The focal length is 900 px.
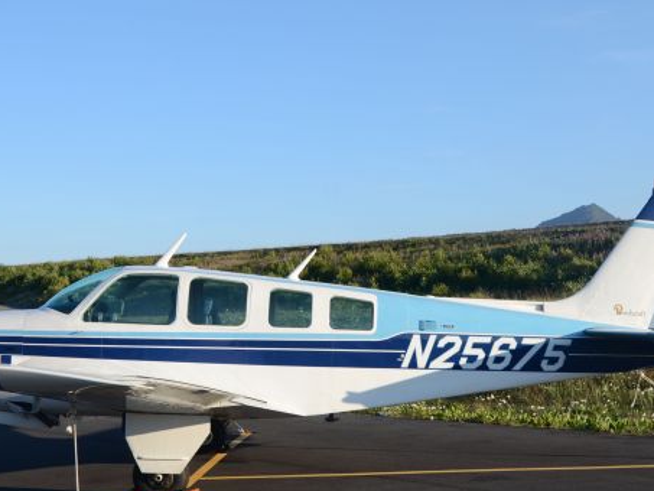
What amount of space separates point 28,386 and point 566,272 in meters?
27.2

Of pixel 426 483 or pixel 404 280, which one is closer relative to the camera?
pixel 426 483

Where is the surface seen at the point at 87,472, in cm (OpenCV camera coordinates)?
(-266, 253, 1000)

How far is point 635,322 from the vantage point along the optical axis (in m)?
10.1

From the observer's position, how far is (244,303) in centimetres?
946

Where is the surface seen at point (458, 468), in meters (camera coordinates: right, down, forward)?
(1.45, 2.46, 9.90)

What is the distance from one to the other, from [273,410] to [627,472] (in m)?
3.80

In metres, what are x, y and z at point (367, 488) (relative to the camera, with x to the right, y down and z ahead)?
(0.40, 2.41, 8.89)

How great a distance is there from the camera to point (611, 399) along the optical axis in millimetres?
15659

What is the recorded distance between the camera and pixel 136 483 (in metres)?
8.58

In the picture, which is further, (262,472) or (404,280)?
(404,280)

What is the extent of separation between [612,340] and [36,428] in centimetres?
634

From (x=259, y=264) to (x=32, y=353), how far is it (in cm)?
3522

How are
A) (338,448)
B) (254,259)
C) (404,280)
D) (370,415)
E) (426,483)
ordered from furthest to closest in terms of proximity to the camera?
(254,259)
(404,280)
(370,415)
(338,448)
(426,483)

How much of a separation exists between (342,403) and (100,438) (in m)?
4.46

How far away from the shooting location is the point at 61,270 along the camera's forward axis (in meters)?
50.4

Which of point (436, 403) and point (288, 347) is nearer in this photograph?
point (288, 347)

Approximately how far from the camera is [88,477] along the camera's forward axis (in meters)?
9.75

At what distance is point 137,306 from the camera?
30.8 ft

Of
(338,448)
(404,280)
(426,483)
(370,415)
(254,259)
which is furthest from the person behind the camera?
(254,259)

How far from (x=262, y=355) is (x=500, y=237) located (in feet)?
136

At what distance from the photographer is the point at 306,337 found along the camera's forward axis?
374 inches

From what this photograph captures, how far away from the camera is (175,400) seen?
335 inches
